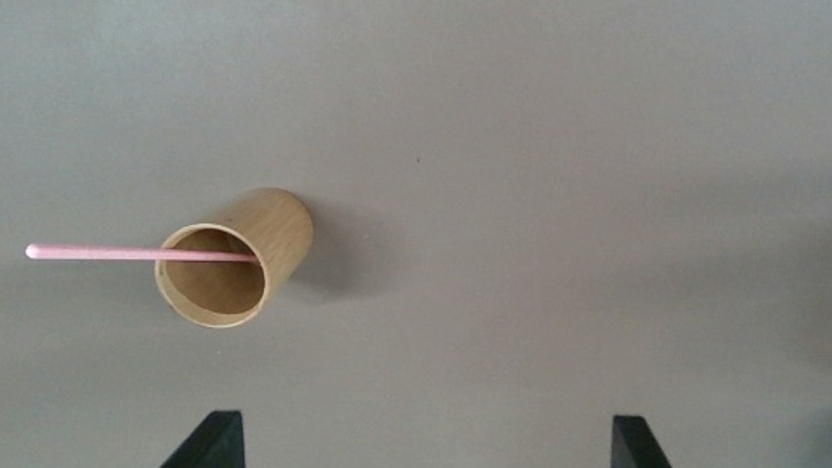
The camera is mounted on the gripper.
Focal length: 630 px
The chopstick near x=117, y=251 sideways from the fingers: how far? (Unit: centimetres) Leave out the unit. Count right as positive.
-21.5
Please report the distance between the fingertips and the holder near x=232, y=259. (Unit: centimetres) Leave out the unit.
40.4
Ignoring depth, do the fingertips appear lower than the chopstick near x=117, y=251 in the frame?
yes
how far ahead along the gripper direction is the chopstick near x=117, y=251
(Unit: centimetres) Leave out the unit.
23.6
